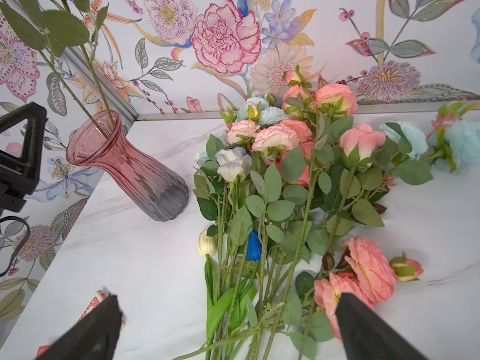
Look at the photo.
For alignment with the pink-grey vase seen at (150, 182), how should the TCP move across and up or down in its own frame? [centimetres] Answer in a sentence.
The in-plane displacement from the gripper axis to the pink-grey vase seen at (150, 182) amounts to 14.1 centimetres left and 8.3 centimetres down.

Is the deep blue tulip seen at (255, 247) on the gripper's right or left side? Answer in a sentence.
To bring the tool in line with the deep blue tulip seen at (255, 247), nudge it right.

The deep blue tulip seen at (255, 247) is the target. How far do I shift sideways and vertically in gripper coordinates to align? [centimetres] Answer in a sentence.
The in-plane displacement from the gripper axis to the deep blue tulip seen at (255, 247) amounts to 4.1 centimetres right and 14.2 centimetres down.

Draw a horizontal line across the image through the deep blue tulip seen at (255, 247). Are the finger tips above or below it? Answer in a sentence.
The finger tips appear below the deep blue tulip seen at (255, 247) in the image.

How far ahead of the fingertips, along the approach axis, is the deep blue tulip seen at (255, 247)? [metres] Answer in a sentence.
Depth-wise, along the approach, the deep blue tulip seen at (255, 247) lies in front of the fingers by 0.203 metres.

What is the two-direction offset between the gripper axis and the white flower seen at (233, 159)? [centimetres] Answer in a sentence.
The alignment correction needed for the white flower seen at (233, 159) in the end effector's frame is 0.7 centimetres right and 3.8 centimetres down.

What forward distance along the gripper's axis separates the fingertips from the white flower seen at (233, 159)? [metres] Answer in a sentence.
Projected onto the approach axis, the distance from the fingertips to the white flower seen at (233, 159) comes to 0.283 metres.

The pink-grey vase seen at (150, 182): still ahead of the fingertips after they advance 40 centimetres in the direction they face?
no

